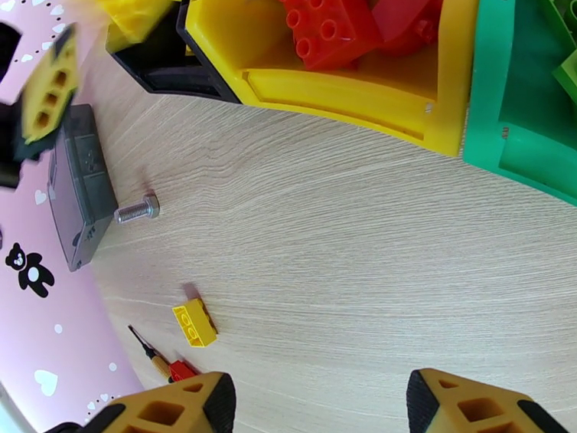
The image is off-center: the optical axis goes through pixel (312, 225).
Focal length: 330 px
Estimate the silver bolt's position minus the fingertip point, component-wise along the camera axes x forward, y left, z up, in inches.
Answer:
(8.5, 7.0, 2.7)
